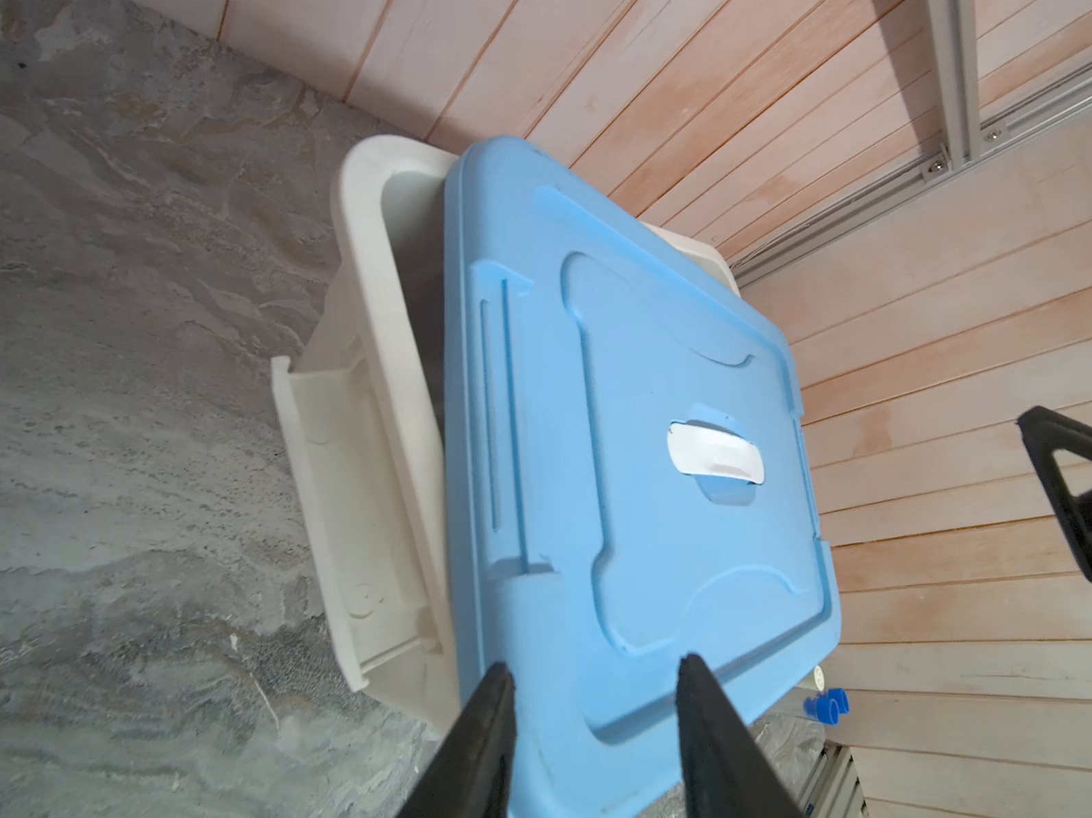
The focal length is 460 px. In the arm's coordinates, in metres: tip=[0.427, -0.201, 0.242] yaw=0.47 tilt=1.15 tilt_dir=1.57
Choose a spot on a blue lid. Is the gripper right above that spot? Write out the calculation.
Blue lid: at (620, 562)
Going straight down, the gripper lands at: (444, 686)
Gap right in the picture ≈ 0.055 m
Gap up in the picture ≈ 0.037 m
Picture right, in the arm's axes = (cos(yaw), sin(yaw)) = (cos(0.47), sin(0.47)) = (0.892, 0.453)
Picture up, in the arm's axes = (-sin(yaw), cos(yaw)) = (-0.453, 0.892)
Move = gap right * picture right + gap up * picture up = 0.055 * (0.892, 0.453) + 0.037 * (-0.453, 0.892) = (0.032, 0.058) m
New position = tip + move = (0.427, -0.201) + (0.032, 0.058) = (0.459, -0.143) m
Length of the move = sqrt(0.032^2 + 0.058^2) = 0.066 m
Lined up (within 0.02 m)? 0.066 >= 0.02, so no
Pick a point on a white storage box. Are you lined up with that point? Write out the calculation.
White storage box: at (355, 408)
Going straight down, the gripper lands at: (444, 686)
Gap right in the picture ≈ -0.036 m
Gap up in the picture ≈ 0.077 m
Picture right, in the arm's axes = (cos(yaw), sin(yaw)) = (cos(0.47), sin(0.47)) = (0.892, 0.453)
Picture up, in the arm's axes = (-sin(yaw), cos(yaw)) = (-0.453, 0.892)
Move = gap right * picture right + gap up * picture up = -0.036 * (0.892, 0.453) + 0.077 * (-0.453, 0.892) = (-0.067, 0.052) m
New position = tip + move = (0.427, -0.201) + (-0.067, 0.052) = (0.360, -0.149) m
Length of the move = sqrt((-0.067)^2 + 0.052^2) = 0.085 m
Lined up (within 0.02 m)? 0.085 >= 0.02, so no
